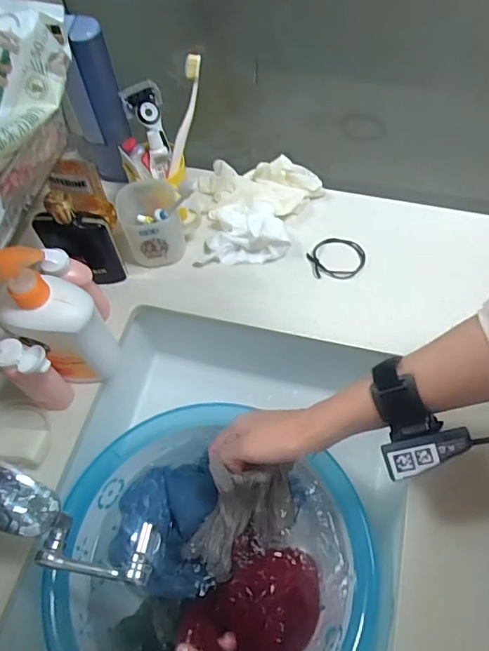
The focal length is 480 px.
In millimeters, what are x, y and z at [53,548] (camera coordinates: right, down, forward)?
(-153, 178, 387)

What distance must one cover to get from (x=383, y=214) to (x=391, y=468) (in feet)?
1.192

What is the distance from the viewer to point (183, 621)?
18.96 inches

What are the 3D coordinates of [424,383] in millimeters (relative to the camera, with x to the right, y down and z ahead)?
(144, 46, 388)

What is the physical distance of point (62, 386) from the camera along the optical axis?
0.508 metres

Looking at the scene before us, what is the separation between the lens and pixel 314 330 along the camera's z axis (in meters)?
0.559

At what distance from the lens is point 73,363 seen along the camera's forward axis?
0.493 m

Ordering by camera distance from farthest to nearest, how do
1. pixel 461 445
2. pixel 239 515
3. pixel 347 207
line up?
pixel 347 207 > pixel 239 515 > pixel 461 445

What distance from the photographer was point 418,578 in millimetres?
471

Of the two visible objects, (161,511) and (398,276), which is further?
(398,276)

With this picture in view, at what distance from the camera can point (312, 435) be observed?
0.414 metres

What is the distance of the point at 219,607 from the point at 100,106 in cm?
57.5

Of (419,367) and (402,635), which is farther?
(402,635)

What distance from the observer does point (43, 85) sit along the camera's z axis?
1.321 feet

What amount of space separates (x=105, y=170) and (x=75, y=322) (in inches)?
12.11

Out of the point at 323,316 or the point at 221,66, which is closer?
the point at 323,316

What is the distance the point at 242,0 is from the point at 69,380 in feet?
2.228

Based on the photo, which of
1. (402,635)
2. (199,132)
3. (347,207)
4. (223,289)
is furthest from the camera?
(199,132)

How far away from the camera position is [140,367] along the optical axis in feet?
2.232

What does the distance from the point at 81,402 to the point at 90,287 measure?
0.415 feet

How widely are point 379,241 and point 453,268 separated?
0.097 meters

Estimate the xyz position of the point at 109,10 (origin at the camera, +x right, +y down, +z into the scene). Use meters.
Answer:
(-0.160, -0.372, 0.572)

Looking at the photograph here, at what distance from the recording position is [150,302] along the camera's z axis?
0.594 meters
